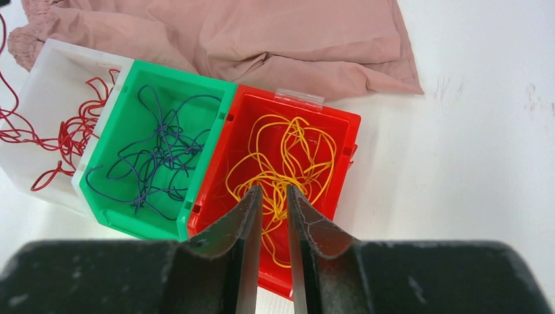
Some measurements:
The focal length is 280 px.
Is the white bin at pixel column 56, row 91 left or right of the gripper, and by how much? 26 centimeters left
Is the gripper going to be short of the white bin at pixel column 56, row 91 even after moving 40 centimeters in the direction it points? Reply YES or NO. NO
